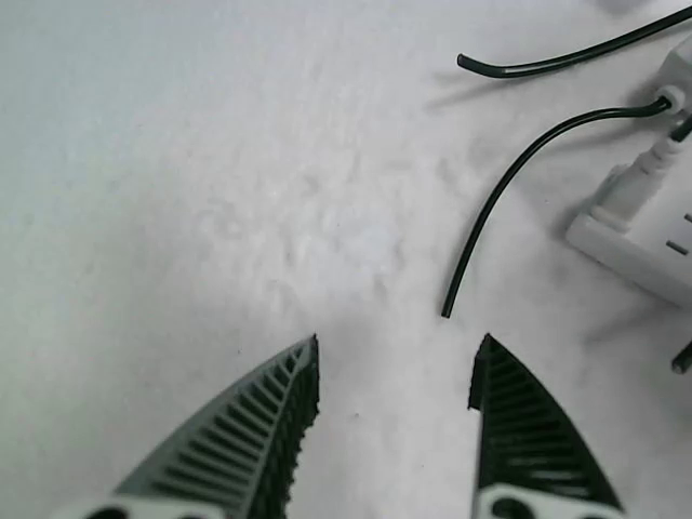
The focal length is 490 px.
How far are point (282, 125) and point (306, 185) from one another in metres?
0.029

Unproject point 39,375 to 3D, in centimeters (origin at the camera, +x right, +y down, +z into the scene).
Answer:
(-10.9, 4.5, 18.2)

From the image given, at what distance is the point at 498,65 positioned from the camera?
0.192 metres

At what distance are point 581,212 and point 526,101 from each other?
4.9 cm

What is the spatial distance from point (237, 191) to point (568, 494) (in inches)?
5.94

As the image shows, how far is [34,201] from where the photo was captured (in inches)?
8.13

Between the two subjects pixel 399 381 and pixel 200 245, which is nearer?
pixel 399 381

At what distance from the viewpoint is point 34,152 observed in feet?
0.702

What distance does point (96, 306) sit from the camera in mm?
187

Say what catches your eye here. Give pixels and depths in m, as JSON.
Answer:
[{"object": "outlet block", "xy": [638, 231], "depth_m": 0.154}]

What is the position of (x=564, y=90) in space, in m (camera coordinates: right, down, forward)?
(0.085, -0.061, 0.183)

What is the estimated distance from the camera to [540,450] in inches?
3.38

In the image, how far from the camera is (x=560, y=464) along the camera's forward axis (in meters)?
0.083

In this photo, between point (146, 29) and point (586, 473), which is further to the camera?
point (146, 29)

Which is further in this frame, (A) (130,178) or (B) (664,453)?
(A) (130,178)

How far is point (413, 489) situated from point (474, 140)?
0.401 ft

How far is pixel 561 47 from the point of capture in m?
0.189

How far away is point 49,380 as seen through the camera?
7.13 inches
